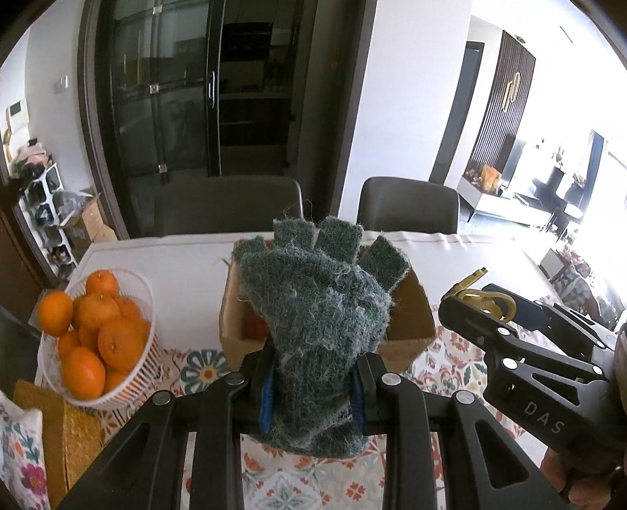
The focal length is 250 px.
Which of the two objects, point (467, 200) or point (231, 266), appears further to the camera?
point (467, 200)

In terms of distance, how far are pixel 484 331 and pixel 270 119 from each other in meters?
3.238

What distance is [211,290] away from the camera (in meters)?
0.440

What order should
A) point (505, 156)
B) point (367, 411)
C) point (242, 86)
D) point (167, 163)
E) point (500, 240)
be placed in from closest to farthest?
point (367, 411) < point (500, 240) < point (167, 163) < point (505, 156) < point (242, 86)

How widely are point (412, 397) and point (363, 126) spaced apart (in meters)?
1.397

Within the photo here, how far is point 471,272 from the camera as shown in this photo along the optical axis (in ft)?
1.879

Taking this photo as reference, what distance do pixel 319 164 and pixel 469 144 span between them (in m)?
1.964

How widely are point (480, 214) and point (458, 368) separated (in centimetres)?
267.8

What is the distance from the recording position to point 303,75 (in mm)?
1175

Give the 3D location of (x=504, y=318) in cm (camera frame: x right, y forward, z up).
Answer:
(13.4, 13.2, -4.2)

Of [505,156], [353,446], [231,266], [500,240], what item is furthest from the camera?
[505,156]

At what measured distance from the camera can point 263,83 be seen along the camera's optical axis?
8.591 ft

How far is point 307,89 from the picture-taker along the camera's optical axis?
1.229 m

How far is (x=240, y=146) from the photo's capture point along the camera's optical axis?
2.954m

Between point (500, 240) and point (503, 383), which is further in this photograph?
point (500, 240)

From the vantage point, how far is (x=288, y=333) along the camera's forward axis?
0.087 metres

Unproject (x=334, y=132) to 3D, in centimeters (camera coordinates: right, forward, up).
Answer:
(12.8, 136.4, 74.0)

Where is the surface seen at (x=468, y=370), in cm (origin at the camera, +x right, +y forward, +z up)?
(29.2, 36.2, -21.0)

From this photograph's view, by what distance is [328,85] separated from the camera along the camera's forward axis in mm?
1220

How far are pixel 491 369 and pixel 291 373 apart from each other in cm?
8.4

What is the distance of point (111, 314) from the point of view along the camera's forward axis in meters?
0.257

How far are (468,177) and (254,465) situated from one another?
299.6 cm

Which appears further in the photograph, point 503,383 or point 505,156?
point 505,156
